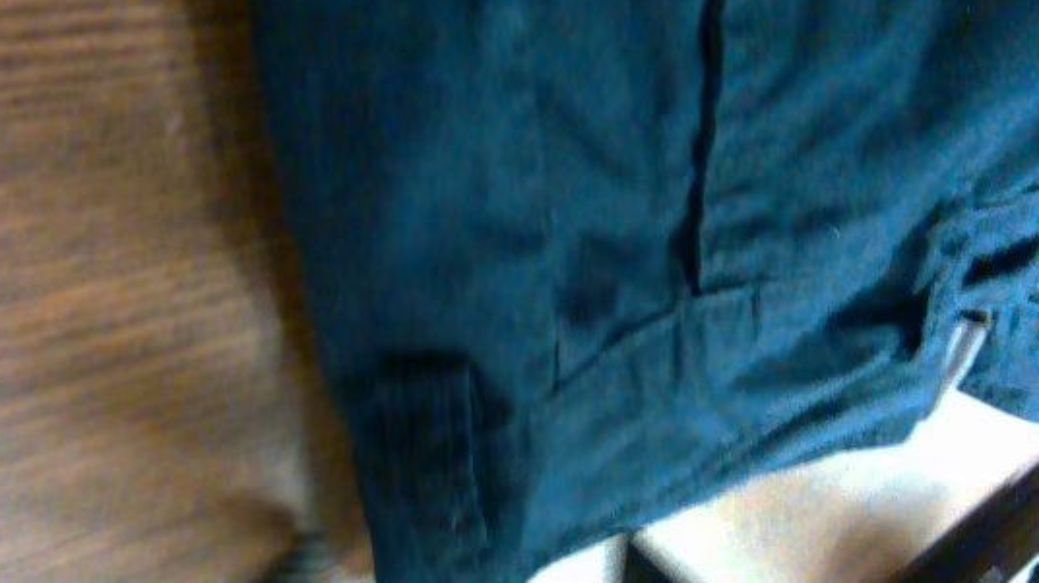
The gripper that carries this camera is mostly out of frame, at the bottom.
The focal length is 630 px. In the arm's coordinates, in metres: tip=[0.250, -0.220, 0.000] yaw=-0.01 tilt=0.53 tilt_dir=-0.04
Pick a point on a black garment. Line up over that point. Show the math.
Black garment: pixel (669, 202)
Going straight down, the gripper lands at: (465, 562)
Error right in the image ≈ 0.041 m
Error up in the image ≈ 0.048 m
Image right, in the arm's axes = (cos(yaw), sin(yaw)) = (cos(-0.01), sin(-0.01)) = (1.000, -0.010)
Image up, in the arm's axes = (-sin(yaw), cos(yaw)) = (0.010, 1.000)
Move = error right × image right + error up × image up = 0.041 × (1.000, -0.010) + 0.048 × (0.010, 1.000) = (0.041, 0.048) m
Goal = tip + move = (0.250, -0.220) + (0.041, 0.048) = (0.291, -0.172) m
Distance to move = √(0.041² + 0.048²) = 0.063 m
Lined up before moving (within 0.02 m)? 0.063 ≥ 0.02, so no
